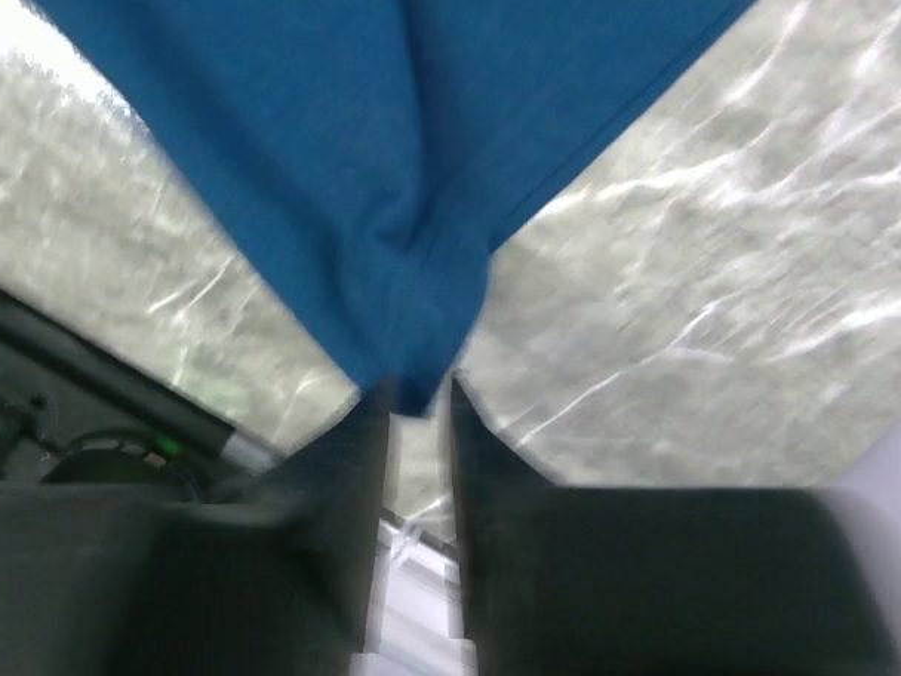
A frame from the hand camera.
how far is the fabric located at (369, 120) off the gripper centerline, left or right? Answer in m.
Left: 0.019 meters
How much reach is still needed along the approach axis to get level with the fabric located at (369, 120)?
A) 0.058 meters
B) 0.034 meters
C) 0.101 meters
C
